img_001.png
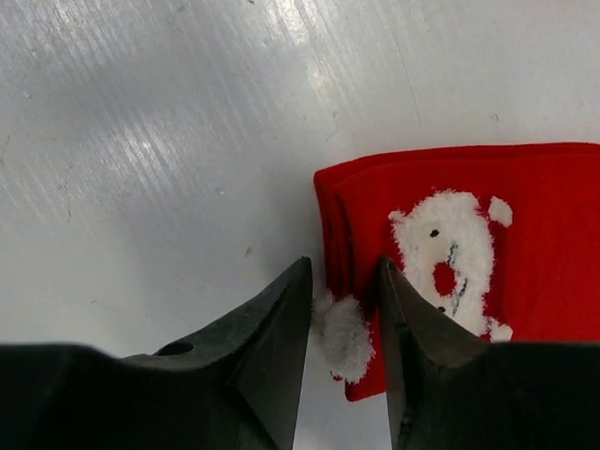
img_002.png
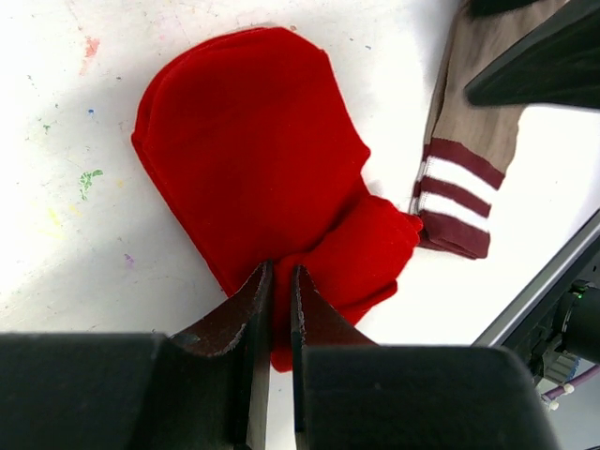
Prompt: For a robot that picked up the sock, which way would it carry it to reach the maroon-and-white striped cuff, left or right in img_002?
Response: right

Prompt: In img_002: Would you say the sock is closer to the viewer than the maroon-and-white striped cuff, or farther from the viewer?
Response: closer

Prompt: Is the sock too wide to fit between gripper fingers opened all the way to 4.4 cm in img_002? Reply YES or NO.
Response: YES

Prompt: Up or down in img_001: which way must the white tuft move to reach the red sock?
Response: up

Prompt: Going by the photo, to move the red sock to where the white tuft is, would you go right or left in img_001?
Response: left

